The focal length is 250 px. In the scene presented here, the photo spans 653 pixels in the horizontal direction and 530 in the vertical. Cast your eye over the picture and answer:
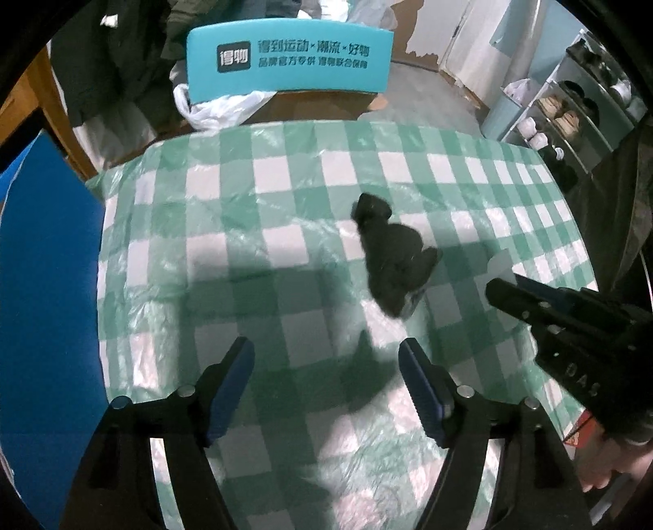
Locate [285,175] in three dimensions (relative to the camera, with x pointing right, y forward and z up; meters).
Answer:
(-0.034, 0.199, 0.084)

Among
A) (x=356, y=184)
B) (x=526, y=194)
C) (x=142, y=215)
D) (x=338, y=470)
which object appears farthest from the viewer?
(x=526, y=194)

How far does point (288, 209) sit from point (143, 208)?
122 mm

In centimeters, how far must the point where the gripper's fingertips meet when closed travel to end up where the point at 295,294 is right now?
5.1

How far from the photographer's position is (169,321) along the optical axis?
0.456ft

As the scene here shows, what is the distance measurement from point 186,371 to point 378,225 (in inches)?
6.38

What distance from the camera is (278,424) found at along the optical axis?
0.14m

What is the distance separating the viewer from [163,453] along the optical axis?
0.343 feet

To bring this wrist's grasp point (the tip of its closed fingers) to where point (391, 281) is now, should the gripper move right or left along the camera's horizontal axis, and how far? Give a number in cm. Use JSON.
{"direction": "right", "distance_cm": 4.4}

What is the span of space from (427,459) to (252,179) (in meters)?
0.26

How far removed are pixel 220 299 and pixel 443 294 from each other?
17.6 centimetres

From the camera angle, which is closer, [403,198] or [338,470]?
[338,470]

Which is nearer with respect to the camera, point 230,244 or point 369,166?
point 230,244

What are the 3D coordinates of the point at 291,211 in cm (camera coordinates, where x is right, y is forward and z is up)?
(-2.6, 19.2, 5.0)

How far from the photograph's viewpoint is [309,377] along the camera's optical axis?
15.6 centimetres

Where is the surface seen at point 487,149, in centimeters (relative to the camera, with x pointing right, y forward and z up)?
(21.8, 25.3, 16.9)

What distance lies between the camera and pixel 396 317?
0.18 metres

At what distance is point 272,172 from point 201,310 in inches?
4.96

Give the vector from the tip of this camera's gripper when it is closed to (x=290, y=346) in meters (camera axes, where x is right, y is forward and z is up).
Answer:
(-0.023, 0.030, -0.013)

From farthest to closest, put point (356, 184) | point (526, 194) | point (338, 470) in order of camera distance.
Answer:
point (526, 194) → point (356, 184) → point (338, 470)

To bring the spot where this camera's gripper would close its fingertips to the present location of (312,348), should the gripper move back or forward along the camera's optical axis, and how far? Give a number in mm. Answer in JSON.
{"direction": "forward", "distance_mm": 33}

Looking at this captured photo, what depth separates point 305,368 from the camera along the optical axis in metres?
0.16

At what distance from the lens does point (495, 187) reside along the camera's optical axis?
0.811 ft

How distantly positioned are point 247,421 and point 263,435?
14mm

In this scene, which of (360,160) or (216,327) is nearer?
(216,327)

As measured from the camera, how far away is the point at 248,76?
0.28 meters

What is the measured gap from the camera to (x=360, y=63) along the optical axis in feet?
1.03
